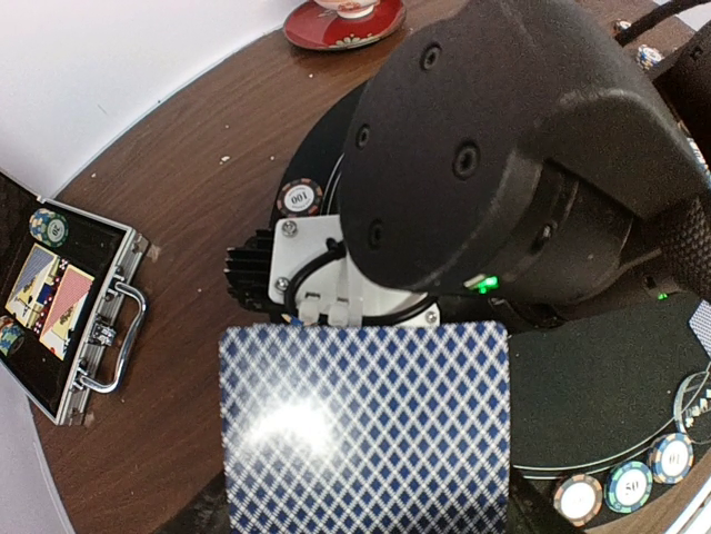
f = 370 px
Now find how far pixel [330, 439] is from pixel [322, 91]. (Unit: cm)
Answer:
It's about 38.3 centimeters.
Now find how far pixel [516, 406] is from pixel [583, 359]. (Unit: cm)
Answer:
It's about 6.4 centimeters.
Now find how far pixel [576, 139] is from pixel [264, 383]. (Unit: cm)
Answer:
It's about 7.1 centimeters.
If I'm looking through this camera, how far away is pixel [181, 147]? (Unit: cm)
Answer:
Close to 37.6 centimeters.
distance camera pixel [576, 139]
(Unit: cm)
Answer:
Close to 4.8 centimeters.
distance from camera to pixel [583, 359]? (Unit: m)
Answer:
Approximately 0.243 meters.
